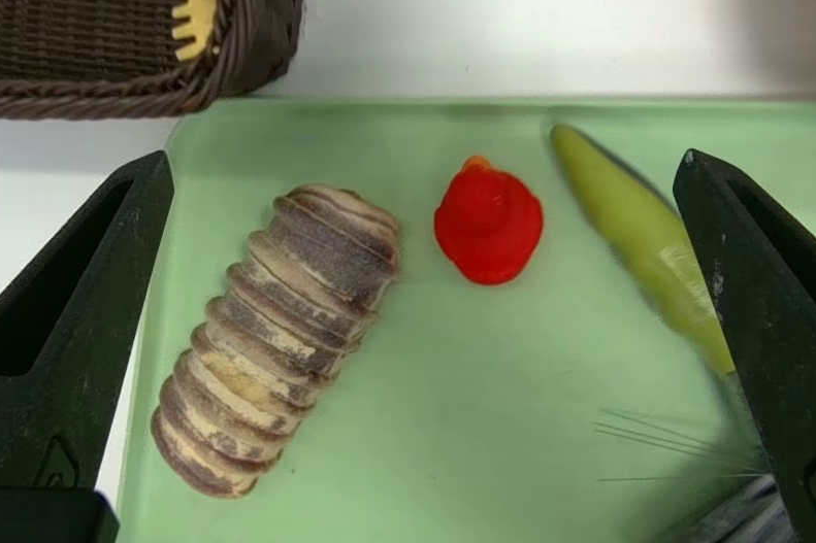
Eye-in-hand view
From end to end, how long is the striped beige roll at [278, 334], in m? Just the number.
0.150
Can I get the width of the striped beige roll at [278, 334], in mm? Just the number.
67
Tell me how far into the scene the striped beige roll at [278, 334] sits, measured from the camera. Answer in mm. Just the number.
289
